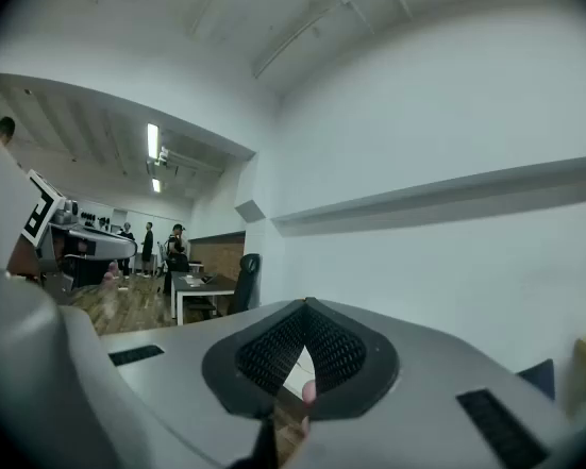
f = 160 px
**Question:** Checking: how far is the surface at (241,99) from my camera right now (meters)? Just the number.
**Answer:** 1.326

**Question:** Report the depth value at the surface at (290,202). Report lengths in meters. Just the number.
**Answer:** 1.219

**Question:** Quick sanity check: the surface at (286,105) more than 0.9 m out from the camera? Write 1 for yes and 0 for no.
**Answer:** 1

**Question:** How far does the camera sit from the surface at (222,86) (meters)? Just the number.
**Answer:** 1.173

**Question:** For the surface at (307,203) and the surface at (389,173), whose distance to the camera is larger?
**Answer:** surface at (307,203)

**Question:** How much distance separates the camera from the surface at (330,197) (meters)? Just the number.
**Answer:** 0.940

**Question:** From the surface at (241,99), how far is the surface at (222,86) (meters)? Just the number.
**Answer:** 0.240

